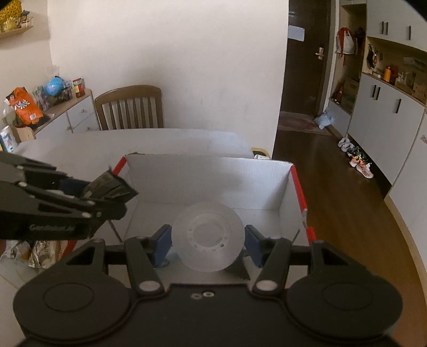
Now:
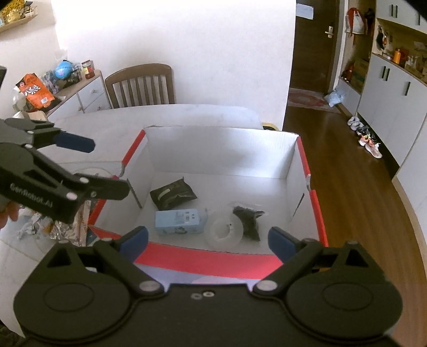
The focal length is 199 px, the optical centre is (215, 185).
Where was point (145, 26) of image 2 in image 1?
[137, 46]
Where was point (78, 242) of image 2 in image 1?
hidden
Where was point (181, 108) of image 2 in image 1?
[169, 133]
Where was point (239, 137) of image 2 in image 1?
[229, 166]
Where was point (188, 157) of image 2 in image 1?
[173, 187]
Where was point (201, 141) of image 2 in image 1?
[188, 171]
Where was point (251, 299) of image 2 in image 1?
on the gripper
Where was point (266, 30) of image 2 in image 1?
[257, 52]
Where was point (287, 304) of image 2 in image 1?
on the gripper
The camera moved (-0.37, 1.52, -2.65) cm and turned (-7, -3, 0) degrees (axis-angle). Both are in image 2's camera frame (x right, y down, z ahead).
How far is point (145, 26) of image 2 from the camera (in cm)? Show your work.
Match in image 1: (137, 46)
Lens distortion: too large to triangulate
Estimated depth ≈ 83.2 cm
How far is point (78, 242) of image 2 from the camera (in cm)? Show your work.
Match in image 1: hidden, so can't triangulate
Estimated depth ≈ 28.3 cm
